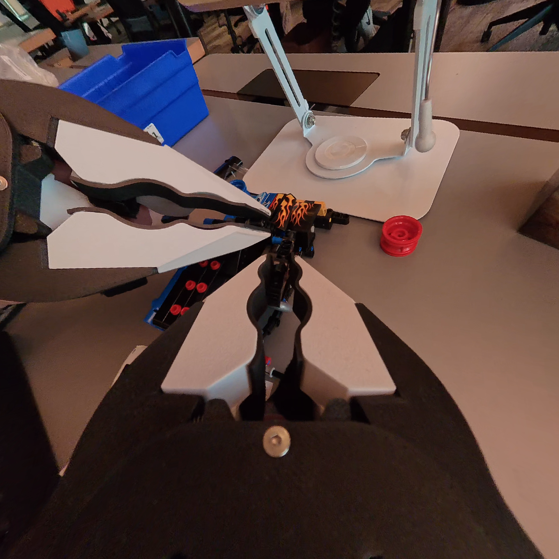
* **the blue bin at [145, 87] or the red wheel hub at [401, 235] farther away:** the blue bin
* **camera-to-partly built lego model at [297, 216] distance:** 18.4 cm
* **further back: the point at [139, 236] or the grey table at [453, 302]:** the grey table at [453, 302]
* **depth to the point at [162, 126]:** 38.9 cm
